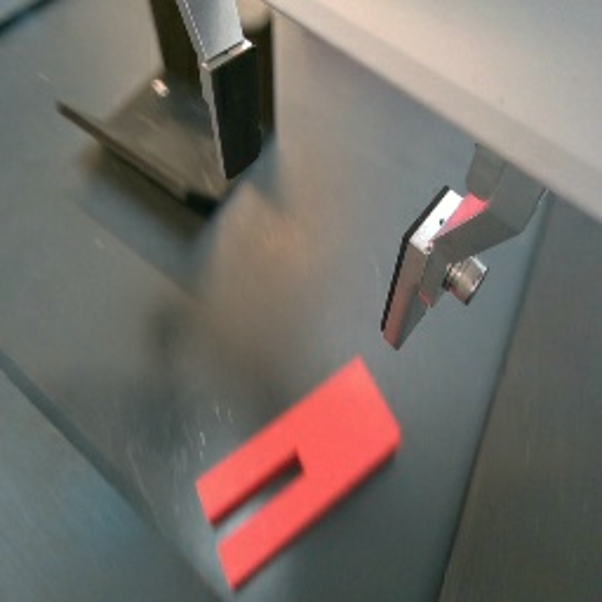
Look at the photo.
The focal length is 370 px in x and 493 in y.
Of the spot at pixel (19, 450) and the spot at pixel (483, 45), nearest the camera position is the spot at pixel (483, 45).
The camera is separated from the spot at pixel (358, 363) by 207 mm.
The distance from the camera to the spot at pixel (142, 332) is 230 mm.
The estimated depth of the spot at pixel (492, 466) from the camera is 186 mm.
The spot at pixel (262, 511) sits 176 mm from the camera.
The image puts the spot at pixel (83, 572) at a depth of 150 mm.
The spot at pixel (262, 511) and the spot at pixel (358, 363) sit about 78 mm from each other.
